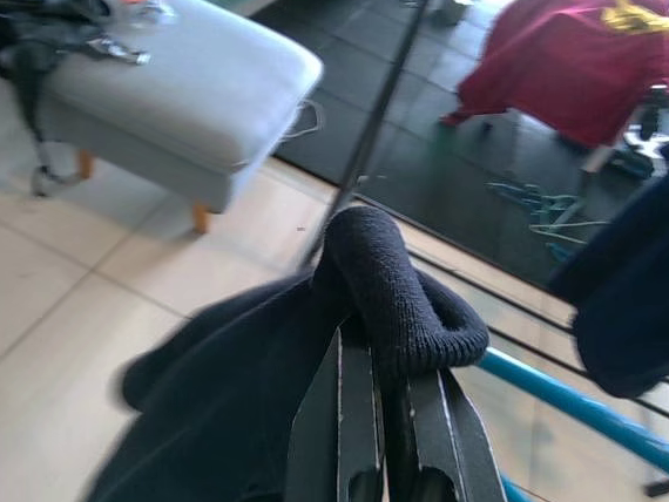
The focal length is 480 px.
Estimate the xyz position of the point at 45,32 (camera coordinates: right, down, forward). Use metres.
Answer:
(-0.528, -0.400, 0.887)

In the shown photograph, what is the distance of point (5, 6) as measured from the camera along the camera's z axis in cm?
89.2

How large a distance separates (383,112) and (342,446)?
2.555 ft

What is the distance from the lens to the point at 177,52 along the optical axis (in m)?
1.027

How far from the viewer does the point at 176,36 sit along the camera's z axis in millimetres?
1062

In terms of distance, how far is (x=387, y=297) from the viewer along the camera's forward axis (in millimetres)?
84

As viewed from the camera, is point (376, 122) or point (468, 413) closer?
point (468, 413)

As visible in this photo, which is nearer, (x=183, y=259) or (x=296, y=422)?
(x=296, y=422)

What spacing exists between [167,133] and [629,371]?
102.4 centimetres

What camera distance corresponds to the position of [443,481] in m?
0.062

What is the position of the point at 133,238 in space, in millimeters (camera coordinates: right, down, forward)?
(-457, -28, 1093)

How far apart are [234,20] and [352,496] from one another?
4.234ft

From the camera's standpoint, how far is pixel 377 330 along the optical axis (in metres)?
0.080

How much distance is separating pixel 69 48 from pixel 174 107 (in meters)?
0.216

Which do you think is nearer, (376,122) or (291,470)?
(291,470)

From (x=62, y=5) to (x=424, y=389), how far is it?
1108 mm

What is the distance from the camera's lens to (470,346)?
0.080 meters

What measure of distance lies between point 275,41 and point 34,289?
774mm

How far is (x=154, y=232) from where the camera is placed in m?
1.120

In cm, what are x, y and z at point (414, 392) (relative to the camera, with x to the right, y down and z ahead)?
(1.2, 2.1, 7.1)

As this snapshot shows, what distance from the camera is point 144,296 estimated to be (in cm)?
101.8
